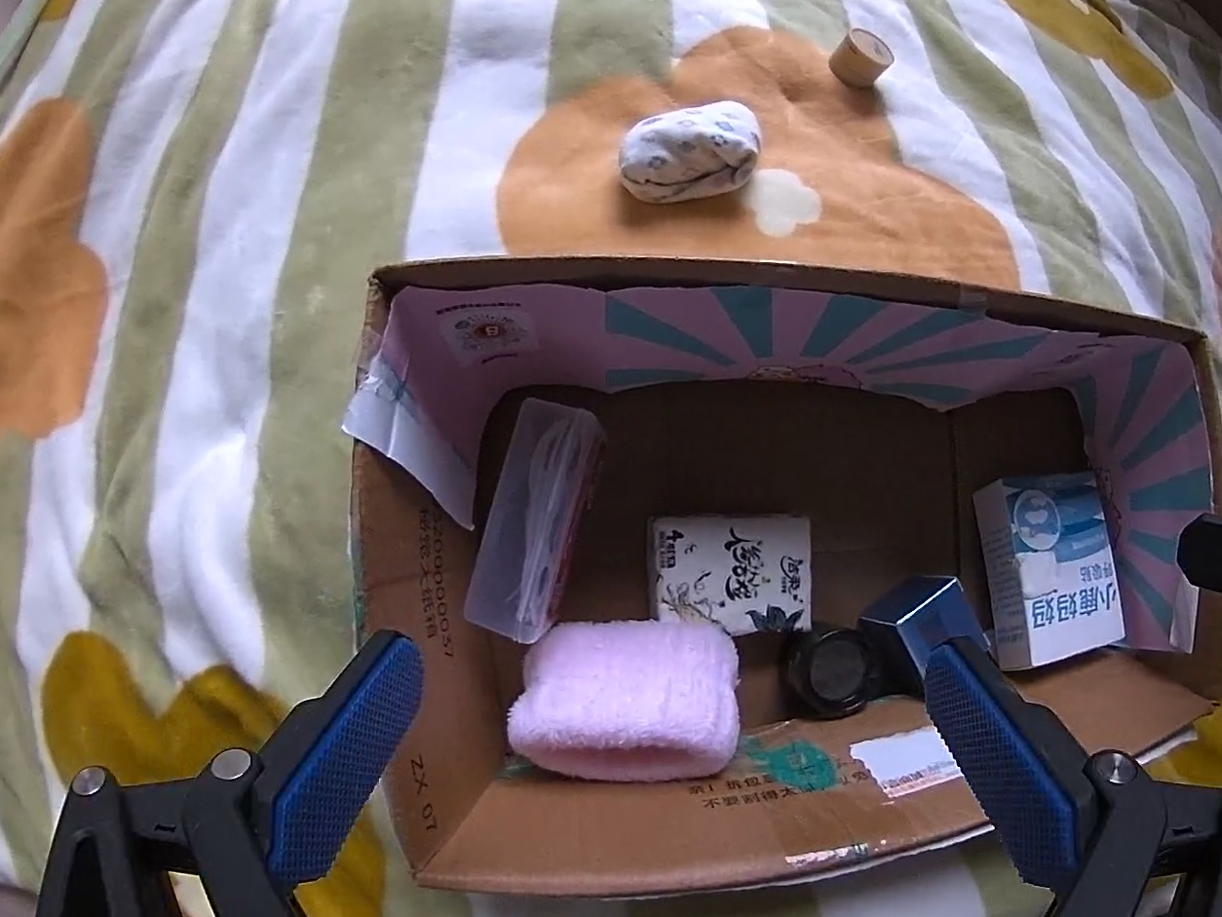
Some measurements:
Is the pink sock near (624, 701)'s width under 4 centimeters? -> no
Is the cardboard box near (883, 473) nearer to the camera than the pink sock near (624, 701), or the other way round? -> the pink sock
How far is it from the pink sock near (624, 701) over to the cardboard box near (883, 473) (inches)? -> 5.9 inches
